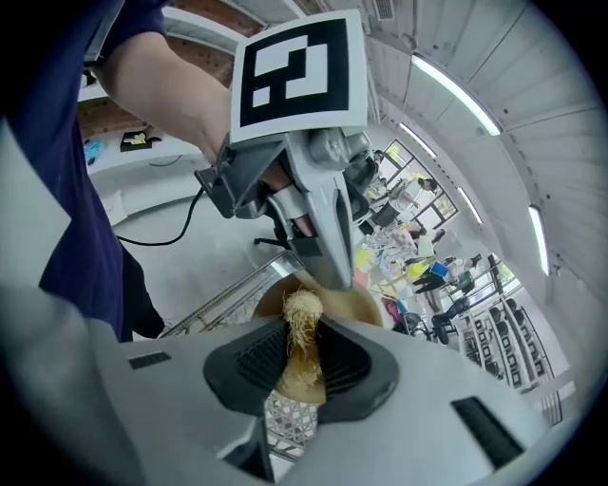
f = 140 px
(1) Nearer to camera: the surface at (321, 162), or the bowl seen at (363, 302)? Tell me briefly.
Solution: That would be the surface at (321, 162).
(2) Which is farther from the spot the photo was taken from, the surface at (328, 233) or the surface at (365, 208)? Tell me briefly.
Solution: The surface at (365, 208) is deeper.
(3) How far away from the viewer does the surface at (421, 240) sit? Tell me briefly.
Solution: I'd say 60.9 centimetres.
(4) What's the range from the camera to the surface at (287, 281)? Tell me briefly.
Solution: Estimated at 14.3 centimetres.
